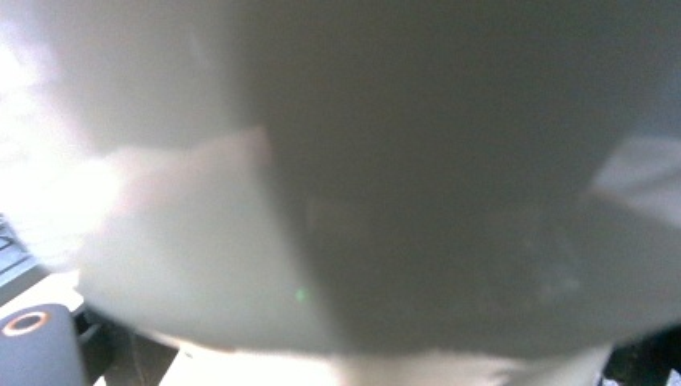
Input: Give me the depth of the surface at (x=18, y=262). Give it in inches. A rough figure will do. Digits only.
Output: 10
